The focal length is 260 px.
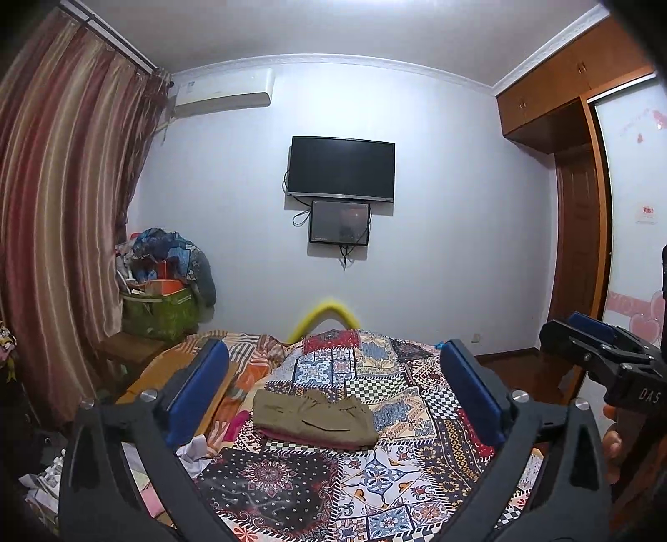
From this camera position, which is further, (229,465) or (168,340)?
(168,340)

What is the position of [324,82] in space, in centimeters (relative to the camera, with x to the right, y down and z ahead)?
(-7.8, -146.2, 162.5)

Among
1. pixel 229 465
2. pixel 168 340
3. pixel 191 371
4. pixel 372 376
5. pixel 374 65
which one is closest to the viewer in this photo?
pixel 191 371

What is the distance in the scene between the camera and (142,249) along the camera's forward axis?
1423mm

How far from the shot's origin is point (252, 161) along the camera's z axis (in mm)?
1689

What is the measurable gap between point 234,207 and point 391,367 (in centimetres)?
148.9

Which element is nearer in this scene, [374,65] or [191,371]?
[191,371]

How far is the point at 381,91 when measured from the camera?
164.8 cm

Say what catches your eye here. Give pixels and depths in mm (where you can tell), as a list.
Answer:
- striped curtain (62, 229)
- patchwork quilt (396, 479): 367 mm
- wardrobe (583, 249)

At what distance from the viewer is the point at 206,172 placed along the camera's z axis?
5.510 feet

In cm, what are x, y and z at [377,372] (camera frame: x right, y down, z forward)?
(15.6, 37.5, 86.1)

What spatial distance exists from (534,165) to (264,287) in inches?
105.24

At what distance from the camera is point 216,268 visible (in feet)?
5.79

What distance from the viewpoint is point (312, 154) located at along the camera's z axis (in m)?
1.64

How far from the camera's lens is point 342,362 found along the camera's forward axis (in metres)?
0.91

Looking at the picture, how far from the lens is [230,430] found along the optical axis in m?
0.52

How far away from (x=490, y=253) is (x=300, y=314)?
159.0cm

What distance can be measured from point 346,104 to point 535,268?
2.19 m
